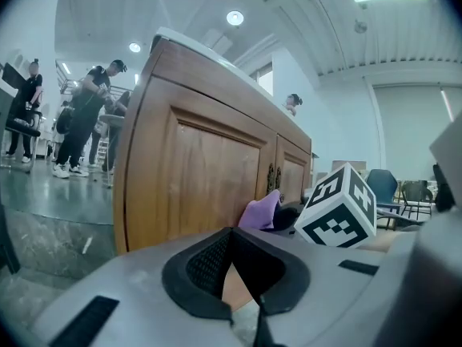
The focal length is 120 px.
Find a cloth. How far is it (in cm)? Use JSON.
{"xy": [257, 216], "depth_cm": 20.3}
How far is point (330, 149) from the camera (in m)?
1.845
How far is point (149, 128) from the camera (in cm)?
12.4
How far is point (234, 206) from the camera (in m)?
0.215
